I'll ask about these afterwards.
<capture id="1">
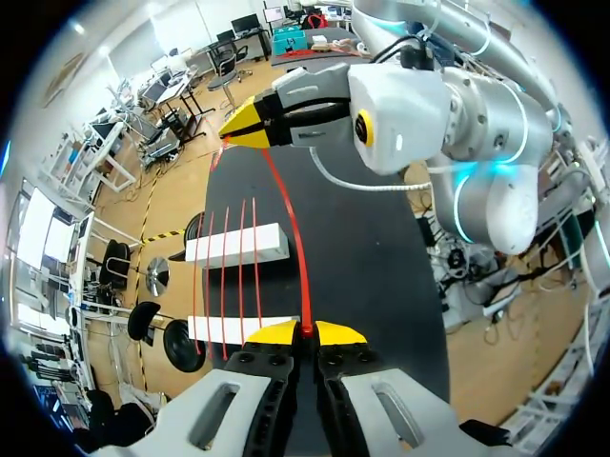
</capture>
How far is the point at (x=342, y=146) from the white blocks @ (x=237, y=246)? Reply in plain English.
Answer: About 0.511 metres, straight-line.
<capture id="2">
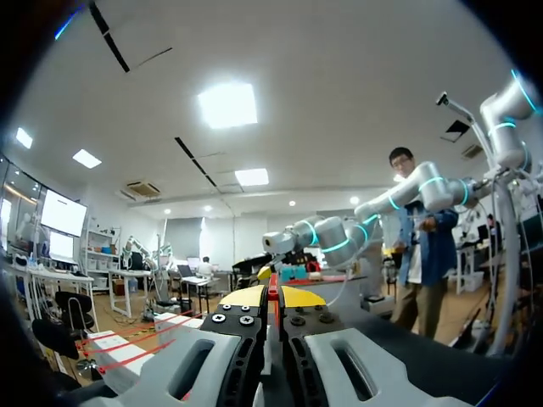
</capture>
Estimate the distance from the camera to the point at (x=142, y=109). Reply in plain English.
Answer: The point at (x=142, y=109) sits about 1.448 metres away.
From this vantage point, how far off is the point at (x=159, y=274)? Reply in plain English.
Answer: It's roughly 2.306 metres from the lens.
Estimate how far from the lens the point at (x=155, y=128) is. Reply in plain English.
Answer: The camera is 1.818 metres from the point at (x=155, y=128).
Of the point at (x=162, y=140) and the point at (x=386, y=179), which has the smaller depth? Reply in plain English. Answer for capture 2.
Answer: The nearer one is the point at (x=162, y=140).
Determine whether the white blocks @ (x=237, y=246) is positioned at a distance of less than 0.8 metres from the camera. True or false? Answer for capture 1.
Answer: True.
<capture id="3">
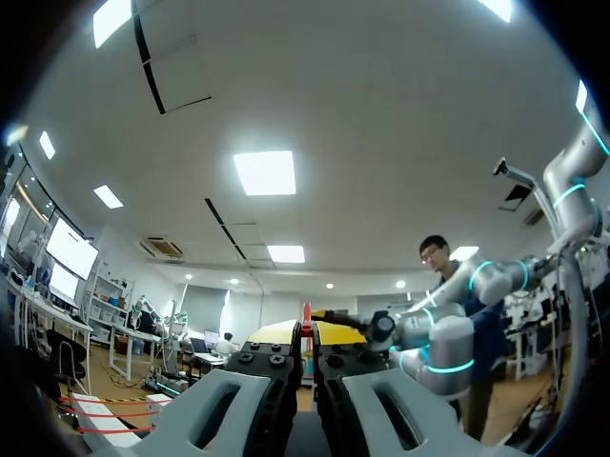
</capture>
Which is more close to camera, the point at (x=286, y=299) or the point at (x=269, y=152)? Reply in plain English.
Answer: the point at (x=269, y=152)
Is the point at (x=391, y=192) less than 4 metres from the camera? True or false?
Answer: True.
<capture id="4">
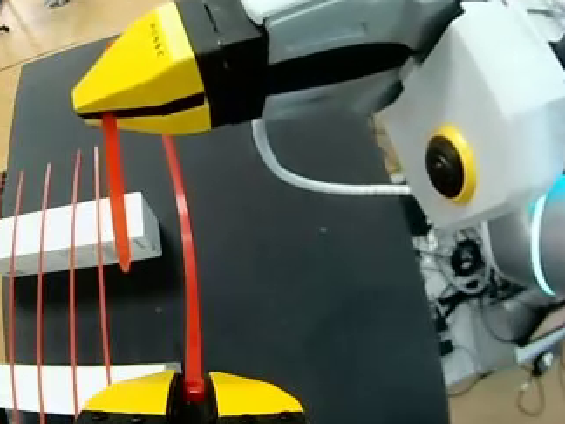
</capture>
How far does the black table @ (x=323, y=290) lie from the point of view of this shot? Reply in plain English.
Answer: About 0.545 metres from the camera.
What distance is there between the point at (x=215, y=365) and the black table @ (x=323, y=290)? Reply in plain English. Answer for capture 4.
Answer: About 0.192 metres apart.
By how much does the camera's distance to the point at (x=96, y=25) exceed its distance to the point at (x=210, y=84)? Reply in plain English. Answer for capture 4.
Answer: 1.637 metres farther.
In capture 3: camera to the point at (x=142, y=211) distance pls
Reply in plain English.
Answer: 2.503 metres or so.
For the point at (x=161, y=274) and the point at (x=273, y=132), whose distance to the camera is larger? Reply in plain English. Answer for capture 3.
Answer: I'd go with the point at (x=161, y=274).
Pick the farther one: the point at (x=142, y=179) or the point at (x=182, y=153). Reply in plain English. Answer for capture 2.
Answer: The point at (x=142, y=179) lies farther out.
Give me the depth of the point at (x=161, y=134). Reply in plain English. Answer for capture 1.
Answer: Depth: 1.799 metres.
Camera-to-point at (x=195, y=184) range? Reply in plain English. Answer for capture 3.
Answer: Approximately 2.098 metres.
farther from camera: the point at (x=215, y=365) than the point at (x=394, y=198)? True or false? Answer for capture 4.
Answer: False.
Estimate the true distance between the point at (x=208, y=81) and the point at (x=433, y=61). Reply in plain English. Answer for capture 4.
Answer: Best guess: 0.079 metres.
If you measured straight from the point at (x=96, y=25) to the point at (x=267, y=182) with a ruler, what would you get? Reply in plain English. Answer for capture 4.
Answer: Close to 1.855 metres.
